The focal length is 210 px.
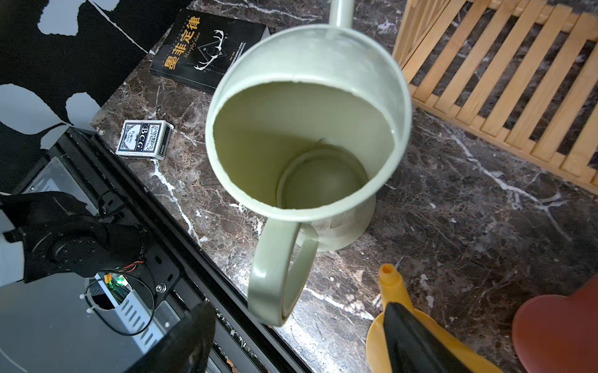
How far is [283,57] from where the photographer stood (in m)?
0.107

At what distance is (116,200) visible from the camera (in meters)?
0.374

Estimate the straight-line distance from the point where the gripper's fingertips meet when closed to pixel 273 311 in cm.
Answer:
2.1

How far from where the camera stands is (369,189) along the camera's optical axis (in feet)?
0.327

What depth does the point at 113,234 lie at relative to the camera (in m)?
0.287

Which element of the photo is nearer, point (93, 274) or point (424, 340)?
point (424, 340)

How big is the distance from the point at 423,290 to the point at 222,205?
30.7 cm

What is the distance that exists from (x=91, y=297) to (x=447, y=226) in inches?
21.72

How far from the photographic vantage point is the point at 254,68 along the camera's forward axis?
11.0 centimetres

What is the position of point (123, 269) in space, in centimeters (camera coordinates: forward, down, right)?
(31.7, 11.0, -26.1)

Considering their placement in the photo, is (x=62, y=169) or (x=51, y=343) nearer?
(x=51, y=343)

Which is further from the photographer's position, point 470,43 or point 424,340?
point 470,43

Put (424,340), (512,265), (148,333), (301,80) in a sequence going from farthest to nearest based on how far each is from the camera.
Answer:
1. (148,333)
2. (512,265)
3. (301,80)
4. (424,340)

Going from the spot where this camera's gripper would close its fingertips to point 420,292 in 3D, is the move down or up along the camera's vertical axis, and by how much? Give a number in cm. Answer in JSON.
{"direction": "down", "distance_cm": 6.9}

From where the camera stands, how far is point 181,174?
14.61 inches

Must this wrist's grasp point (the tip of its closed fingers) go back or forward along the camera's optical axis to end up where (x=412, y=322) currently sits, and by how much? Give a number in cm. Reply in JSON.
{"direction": "back", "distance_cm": 1.8}

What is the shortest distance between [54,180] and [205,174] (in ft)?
1.075

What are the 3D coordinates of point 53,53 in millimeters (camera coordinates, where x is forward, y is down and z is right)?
(375, -230, -434)

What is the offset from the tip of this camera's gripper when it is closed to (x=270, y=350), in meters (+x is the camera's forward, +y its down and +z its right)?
(0.191, 0.152, -0.036)

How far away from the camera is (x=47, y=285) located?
36.2cm

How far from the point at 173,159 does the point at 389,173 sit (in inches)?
15.43

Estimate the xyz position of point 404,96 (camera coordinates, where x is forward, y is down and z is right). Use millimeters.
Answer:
(107, -45, 55)

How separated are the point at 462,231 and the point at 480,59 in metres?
0.229

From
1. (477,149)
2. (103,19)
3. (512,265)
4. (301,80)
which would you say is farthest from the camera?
(103,19)

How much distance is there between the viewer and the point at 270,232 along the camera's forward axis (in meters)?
0.112

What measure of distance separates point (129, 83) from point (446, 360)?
0.613 meters

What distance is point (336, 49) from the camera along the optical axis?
106 mm
